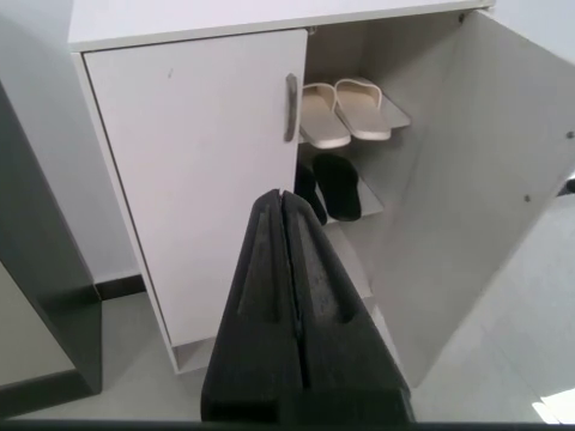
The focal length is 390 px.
Find the distance between the shut door at pixel [203, 156] and the camera.
A. 94.6 centimetres B. 55.8 centimetres
Answer:
B.
Next, the distance between pixel [86, 305] and the shut door at pixel [203, 156].
A. 114.9 centimetres B. 63.4 centimetres
Answer:
B.
Which one is farther, camera-wise: pixel [80, 291] or pixel [282, 35]?
A. pixel [80, 291] B. pixel [282, 35]
Answer:
A.
Pixel [478, 375] closer than 43 centimetres to the lens?
A. Yes B. No
Answer:
B.
Give me the range from the camera to pixel [417, 298].
A. 43.8 centimetres B. 88.2 centimetres C. 62.2 centimetres
Answer:
B.
Please report the distance between the lens and pixel [86, 305].
A. 63.5 centimetres B. 94.6 centimetres
Answer:
B.
